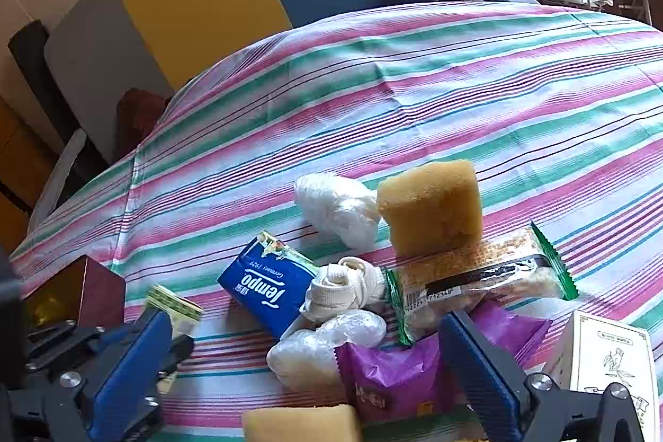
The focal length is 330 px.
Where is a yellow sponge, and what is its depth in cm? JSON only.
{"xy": [431, 209], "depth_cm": 16.3}
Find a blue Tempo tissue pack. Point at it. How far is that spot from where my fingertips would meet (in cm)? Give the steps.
Where the fingertips would meet: pixel (306, 304), depth ≈ 12.9 cm
Blue Tempo tissue pack: pixel (269, 278), depth ≈ 21.0 cm
Forward = object depth - fingertip depth = 21.0 - 12.9 = 8.1 cm
Right of the fingertips ≈ -2.4 cm
Down from the fingertips ≈ 0.6 cm
Distance = sqrt(forward^2 + right^2 + down^2) = sqrt(8.1^2 + (-2.4)^2 + 0.6^2) = 8.5 cm
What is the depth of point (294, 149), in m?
0.317
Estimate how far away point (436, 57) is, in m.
0.312
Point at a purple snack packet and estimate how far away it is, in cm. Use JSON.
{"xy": [386, 383], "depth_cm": 13.3}
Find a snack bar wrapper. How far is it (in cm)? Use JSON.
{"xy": [516, 264], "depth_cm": 14.7}
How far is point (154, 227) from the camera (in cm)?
33.1
